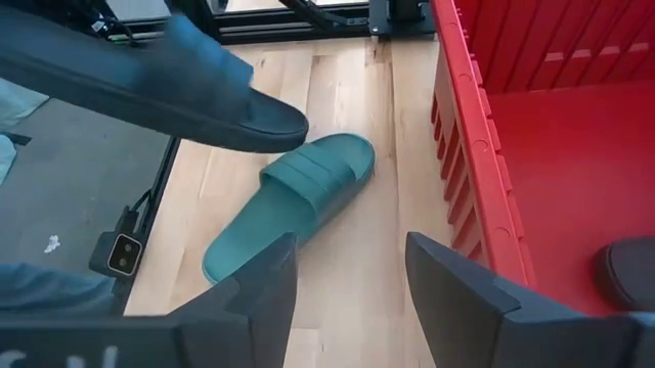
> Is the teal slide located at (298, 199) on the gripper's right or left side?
Left.
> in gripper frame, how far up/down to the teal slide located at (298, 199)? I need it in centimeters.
Down: 10.0 cm.
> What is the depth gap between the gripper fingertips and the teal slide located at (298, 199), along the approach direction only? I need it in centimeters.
27.2 cm.
